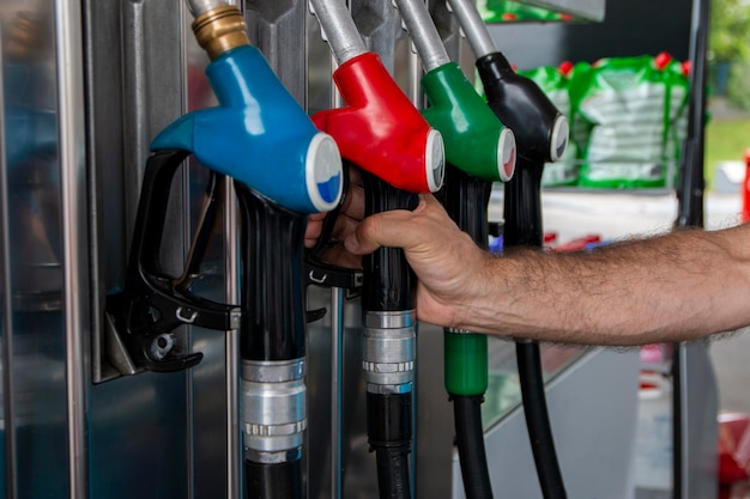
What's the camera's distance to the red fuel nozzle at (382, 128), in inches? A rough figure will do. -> 48
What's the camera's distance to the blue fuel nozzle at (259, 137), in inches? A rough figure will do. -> 43
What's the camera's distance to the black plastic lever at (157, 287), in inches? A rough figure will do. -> 48
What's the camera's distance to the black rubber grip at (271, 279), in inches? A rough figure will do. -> 44
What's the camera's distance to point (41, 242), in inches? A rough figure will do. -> 48
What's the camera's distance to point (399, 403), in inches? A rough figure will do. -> 53
